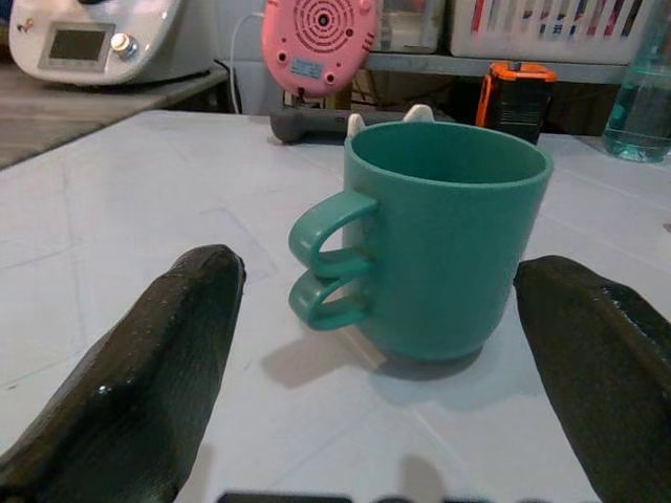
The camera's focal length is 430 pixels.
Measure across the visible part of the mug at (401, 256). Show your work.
Real size ≈ 11.2 cm
Opposite edges: (372, 340), (449, 123)
Apparent size = √((449 - 372)² + (340 - 123)²) = 230 px
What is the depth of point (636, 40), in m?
0.500
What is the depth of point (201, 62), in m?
0.830
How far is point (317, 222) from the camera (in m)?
0.153
